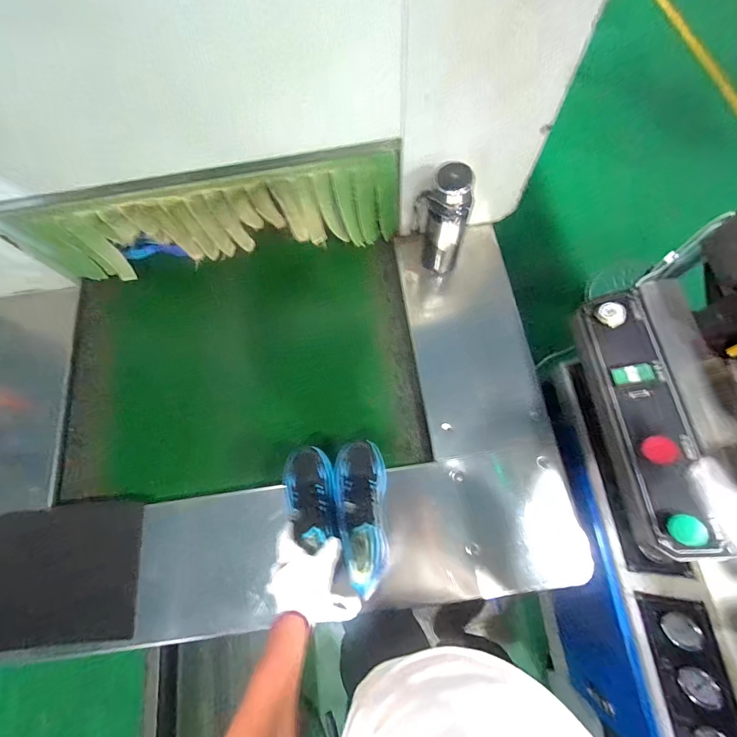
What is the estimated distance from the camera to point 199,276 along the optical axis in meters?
0.990

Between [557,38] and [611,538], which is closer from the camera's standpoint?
[557,38]

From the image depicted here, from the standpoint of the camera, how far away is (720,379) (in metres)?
0.565

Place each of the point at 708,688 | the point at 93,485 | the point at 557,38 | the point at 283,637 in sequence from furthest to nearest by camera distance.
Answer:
the point at 93,485 → the point at 708,688 → the point at 557,38 → the point at 283,637

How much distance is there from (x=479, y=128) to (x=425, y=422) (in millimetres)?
552

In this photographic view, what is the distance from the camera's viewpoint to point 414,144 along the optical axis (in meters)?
0.651

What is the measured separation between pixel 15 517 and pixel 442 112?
3.961ft

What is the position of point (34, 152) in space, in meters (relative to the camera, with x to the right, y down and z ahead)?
(-0.527, -0.340, 0.574)

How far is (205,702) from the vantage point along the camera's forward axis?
103.0cm

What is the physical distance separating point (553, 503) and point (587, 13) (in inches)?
29.63

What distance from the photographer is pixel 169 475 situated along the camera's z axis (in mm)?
760

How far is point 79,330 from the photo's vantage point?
2.825 ft

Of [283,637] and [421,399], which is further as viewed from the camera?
[421,399]

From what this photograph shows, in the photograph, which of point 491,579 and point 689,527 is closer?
point 689,527

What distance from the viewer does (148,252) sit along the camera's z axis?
0.898 metres

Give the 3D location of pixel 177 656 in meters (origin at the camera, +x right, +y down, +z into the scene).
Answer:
(-0.555, 0.840, 1.060)

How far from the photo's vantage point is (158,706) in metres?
0.986

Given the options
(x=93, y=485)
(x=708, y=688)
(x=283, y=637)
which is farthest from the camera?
(x=93, y=485)

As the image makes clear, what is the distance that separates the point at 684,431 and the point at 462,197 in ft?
1.688

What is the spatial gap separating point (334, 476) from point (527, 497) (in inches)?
14.85

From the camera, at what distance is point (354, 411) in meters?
0.824

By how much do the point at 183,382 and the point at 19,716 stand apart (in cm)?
140.6

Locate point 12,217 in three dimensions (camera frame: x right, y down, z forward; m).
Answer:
(-0.679, -0.288, 0.694)
